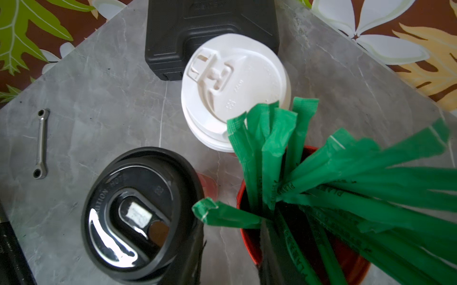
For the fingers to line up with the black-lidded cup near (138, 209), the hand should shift 61 millimetres to the left.
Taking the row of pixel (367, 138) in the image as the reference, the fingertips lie below it.
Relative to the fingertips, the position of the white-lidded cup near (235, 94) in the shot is higher.
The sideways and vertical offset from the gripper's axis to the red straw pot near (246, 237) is 14 millimetres to the right and 30 millimetres down.
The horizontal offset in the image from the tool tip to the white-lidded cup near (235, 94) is 5 millimetres to the right.
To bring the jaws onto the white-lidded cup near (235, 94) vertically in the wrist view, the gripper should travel 64 millimetres up.
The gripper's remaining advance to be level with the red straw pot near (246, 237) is 19 millimetres.
